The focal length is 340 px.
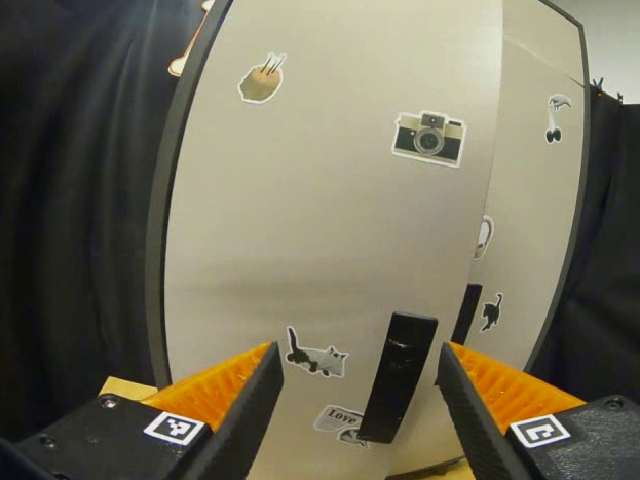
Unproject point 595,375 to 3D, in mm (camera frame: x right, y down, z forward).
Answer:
(897, 572, 735)

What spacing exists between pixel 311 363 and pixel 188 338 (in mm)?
132

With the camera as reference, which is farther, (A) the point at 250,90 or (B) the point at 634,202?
(B) the point at 634,202

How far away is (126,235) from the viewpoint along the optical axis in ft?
2.919

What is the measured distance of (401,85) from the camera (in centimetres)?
23.2

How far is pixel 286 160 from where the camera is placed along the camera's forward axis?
0.264 m

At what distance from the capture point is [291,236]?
274 mm

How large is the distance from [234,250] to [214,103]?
15.4 centimetres

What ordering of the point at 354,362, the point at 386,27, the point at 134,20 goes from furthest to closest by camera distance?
the point at 134,20
the point at 354,362
the point at 386,27

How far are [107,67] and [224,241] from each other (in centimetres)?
88.2

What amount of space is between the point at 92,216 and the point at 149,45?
0.622m

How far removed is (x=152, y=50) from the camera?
2.559ft

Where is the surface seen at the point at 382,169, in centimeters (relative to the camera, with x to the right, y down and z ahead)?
(4.9, -6.3, 24.8)

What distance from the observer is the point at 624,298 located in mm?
713

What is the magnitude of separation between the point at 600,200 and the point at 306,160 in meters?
1.221

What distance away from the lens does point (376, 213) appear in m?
0.255

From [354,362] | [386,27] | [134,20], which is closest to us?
[386,27]

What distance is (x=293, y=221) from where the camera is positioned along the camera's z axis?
271 mm

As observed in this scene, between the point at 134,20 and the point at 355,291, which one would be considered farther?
the point at 134,20

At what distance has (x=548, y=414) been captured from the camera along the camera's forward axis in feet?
0.240

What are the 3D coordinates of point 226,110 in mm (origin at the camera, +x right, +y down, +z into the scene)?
(-88, -130, 269)

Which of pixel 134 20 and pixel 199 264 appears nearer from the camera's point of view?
pixel 199 264

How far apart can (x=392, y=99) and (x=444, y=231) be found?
0.421ft
